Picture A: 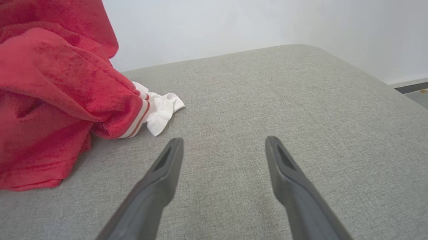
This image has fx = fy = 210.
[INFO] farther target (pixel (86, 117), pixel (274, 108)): pixel (274, 108)
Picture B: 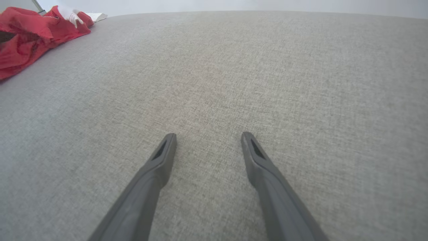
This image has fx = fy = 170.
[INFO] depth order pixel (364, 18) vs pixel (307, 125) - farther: pixel (364, 18)
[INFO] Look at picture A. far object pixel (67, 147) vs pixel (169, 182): pixel (67, 147)
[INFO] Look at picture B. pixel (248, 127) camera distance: 10.5 cm
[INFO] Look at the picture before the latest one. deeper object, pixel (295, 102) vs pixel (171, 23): pixel (171, 23)
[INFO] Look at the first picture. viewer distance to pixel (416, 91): 77.5 cm
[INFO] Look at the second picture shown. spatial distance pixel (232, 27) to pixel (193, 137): 17.2 cm
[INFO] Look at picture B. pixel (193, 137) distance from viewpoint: 10.8 cm
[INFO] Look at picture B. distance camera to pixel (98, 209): 9.3 cm
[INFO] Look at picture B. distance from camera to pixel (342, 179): 7.8 cm
